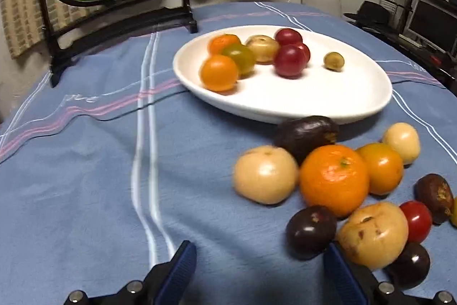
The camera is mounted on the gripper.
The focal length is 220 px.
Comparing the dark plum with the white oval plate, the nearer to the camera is the dark plum.
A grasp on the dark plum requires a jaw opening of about 31 millimetres.
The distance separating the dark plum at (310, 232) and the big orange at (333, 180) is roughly 32 millimetres.
